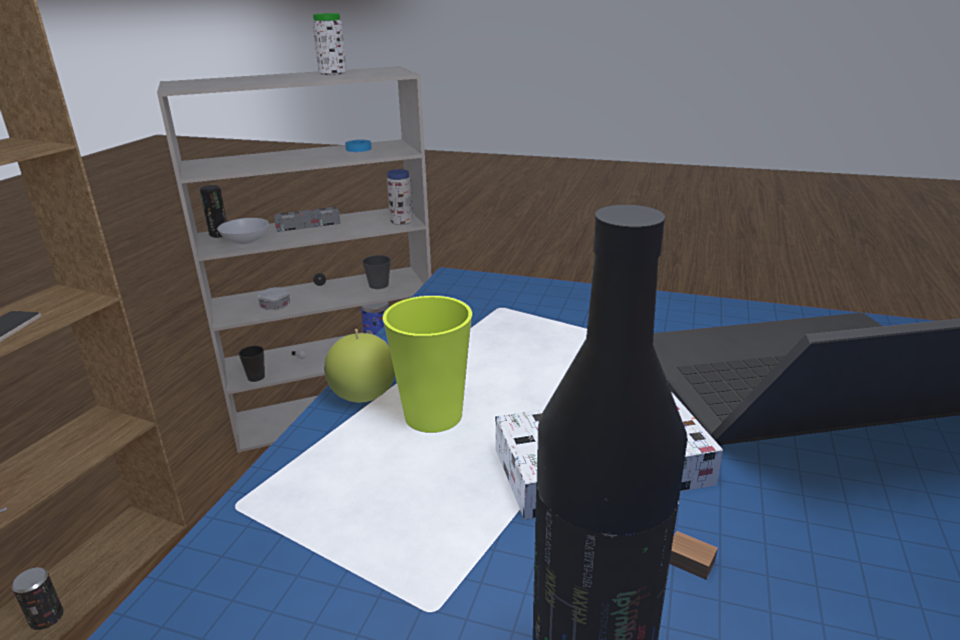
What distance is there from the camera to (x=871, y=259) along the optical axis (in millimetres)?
3211

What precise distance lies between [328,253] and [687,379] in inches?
113.91

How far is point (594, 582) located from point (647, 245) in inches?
7.01

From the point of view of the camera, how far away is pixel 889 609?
0.470 m

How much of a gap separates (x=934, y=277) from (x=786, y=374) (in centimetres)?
308.1

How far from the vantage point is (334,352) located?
683 millimetres

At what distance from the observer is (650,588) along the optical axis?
359 millimetres

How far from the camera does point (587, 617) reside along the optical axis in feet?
1.192

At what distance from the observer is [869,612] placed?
46.8cm

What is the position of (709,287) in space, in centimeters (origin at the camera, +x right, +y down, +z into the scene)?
(100.0, -14.2, 296.3)

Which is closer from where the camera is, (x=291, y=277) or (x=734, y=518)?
(x=734, y=518)

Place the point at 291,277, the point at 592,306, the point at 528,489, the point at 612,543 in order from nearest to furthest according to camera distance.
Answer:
the point at 592,306 < the point at 612,543 < the point at 528,489 < the point at 291,277

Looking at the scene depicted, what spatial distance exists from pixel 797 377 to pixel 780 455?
131 mm

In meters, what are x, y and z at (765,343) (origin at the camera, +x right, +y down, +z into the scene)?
(0.328, 0.027, 0.780)

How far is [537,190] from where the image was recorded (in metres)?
4.323

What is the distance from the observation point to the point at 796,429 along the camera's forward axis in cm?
63.2

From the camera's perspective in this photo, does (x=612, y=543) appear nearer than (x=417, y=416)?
Yes
